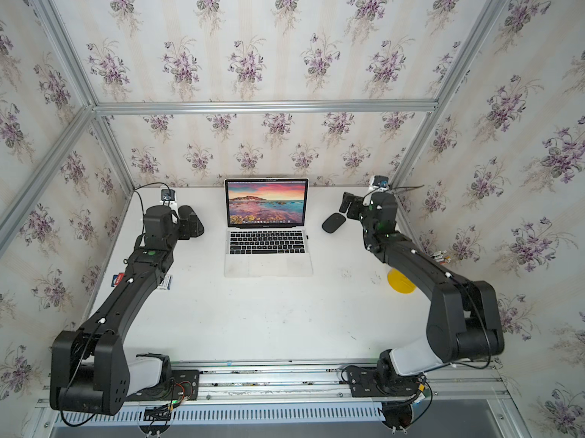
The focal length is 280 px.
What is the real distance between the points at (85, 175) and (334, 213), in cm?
93.2
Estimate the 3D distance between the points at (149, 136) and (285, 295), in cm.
78.4
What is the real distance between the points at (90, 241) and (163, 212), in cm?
50.7
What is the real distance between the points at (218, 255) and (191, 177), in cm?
41.2
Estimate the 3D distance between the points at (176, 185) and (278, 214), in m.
0.507
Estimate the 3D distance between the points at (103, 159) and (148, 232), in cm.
62.0
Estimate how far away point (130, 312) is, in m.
0.489
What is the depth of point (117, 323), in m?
0.447
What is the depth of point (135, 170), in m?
1.198
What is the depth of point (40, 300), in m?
0.750
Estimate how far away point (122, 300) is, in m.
0.487
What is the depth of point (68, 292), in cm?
85.8
